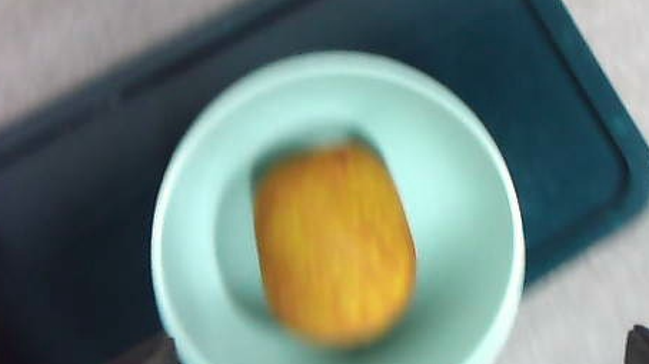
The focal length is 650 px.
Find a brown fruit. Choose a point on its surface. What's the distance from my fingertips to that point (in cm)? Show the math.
Where the fingertips would meet: pixel (409, 347), depth ≈ 12.3 cm
Brown fruit: pixel (333, 237), depth ≈ 22.3 cm
Ahead = object depth - fingertip depth = 22.3 - 12.3 = 10.0 cm
Right of the fingertips ≈ -2.5 cm
Down from the fingertips ≈ -1.4 cm
Distance = sqrt(ahead^2 + right^2 + down^2) = sqrt(10.0^2 + (-2.5)^2 + (-1.4)^2) = 10.4 cm
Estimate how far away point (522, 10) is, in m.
0.29
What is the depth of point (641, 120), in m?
0.29
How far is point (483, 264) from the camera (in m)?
0.23
